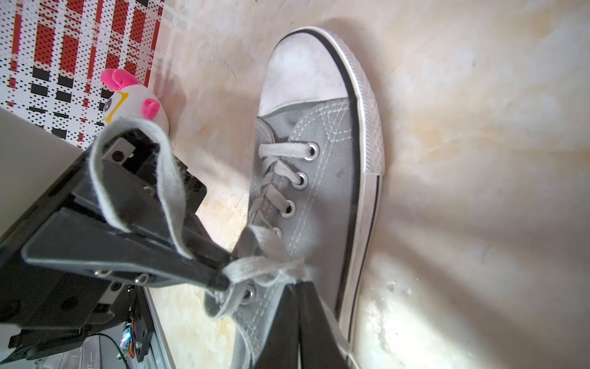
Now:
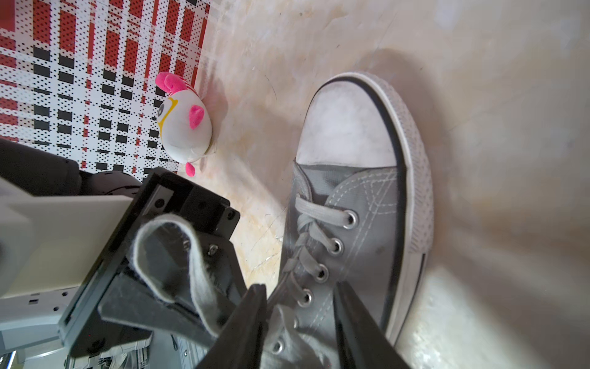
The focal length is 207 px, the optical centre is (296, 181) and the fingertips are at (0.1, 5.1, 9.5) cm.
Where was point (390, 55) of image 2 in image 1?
[337, 22]
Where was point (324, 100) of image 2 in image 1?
[281, 50]
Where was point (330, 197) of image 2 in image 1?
[292, 134]
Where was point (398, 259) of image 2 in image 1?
[356, 179]
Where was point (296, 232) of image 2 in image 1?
[261, 173]
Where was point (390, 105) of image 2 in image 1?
[338, 48]
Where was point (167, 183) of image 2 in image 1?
[129, 137]
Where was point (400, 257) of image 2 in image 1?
[358, 177]
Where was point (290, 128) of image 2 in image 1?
[253, 104]
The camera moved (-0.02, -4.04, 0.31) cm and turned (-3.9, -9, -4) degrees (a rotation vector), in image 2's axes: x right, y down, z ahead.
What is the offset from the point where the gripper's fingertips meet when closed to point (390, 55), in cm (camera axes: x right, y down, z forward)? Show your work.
Match in image 1: (337, 22)
Lens distortion: small
Without the rotation = (337, 22) rotated by (3.9, 9, 4) degrees = (389, -6)
Shift in y = -6 - 55 = -61 px
Pixels from centre = -6 - 181 = -187 px
Depth = (focal length * move down - pixels from centre * move ahead) / shift = (207 * (-4.04) - (-187) * 0.31) / (-61) = (-836.28 - (-57.97)) / (-61) = -778.31 / (-61) = 12.8 cm
Right of the camera: about 5.8 cm
Down from the camera: about -7.3 cm
From the fingertips = (right, down, depth) - fingertips = (5.8, -7.3, 12.8) - (0.1, 5.1, 9.5) = (5.7, -12.4, 3.3) cm
Between the fingers? no
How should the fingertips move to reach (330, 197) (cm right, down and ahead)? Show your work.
Match in image 1: (292, 134)
Lens distortion: small
Without the rotation = (292, 134) rotated by (3.9, 9, 4) degrees = (329, 119)
Shift in y = 119 - 197 = -78 px
Pixels from centre = 119 - 181 = -62 px
Depth = (focal length * move down - pixels from centre * move ahead) / shift = (207 * (-4.04) - (-62) * 0.31) / (-78) = (-836.28 - (-19.22)) / (-78) = -817.06 / (-78) = 10.5 cm
Right of the camera = (x - centre x) * depth / focal length = (330 - 296) * 10.5 / 207 = 1.7 cm
Down from the camera = (y - centre y) * depth / focal length = (197 - 181) * 10.5 / 207 = 0.8 cm
From the fingertips = (right, down, depth) - fingertips = (1.7, 0.8, 10.5) - (0.1, 5.1, 9.5) = (1.6, -4.3, 1.0) cm
Between the fingers? no
